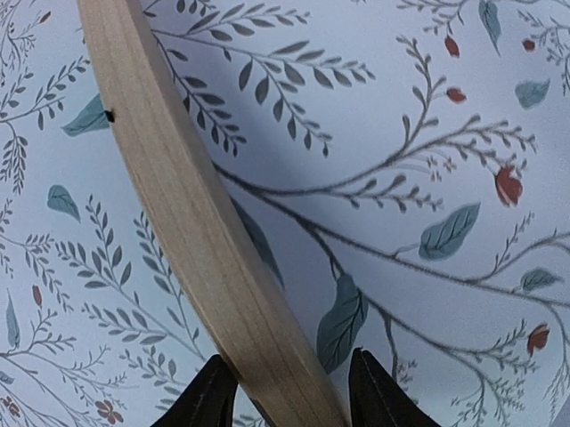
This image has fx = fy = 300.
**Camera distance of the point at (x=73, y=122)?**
Around 10.6 cm.

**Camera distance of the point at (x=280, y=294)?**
Around 10.2 cm.

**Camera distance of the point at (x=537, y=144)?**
Around 10.0 cm.

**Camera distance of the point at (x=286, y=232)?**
Around 10.2 cm.

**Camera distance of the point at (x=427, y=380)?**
Around 10.0 cm.

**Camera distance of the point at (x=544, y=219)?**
Around 10.0 cm.

